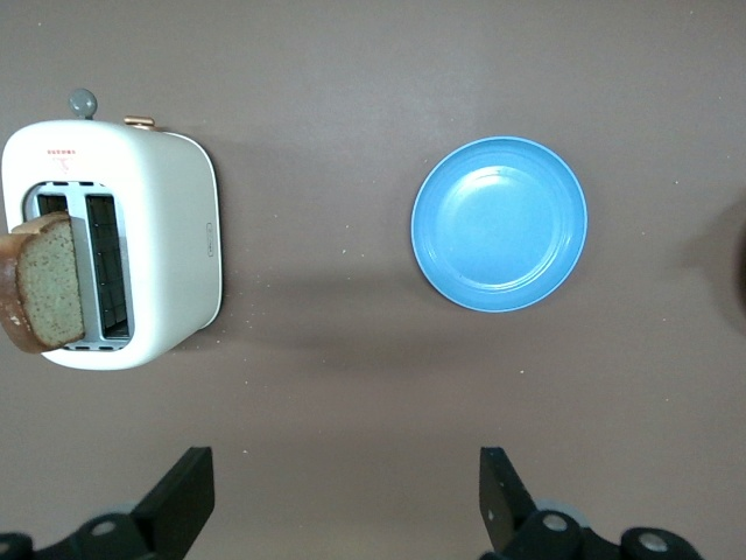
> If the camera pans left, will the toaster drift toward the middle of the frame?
Yes.
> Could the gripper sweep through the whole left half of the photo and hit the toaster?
Yes.
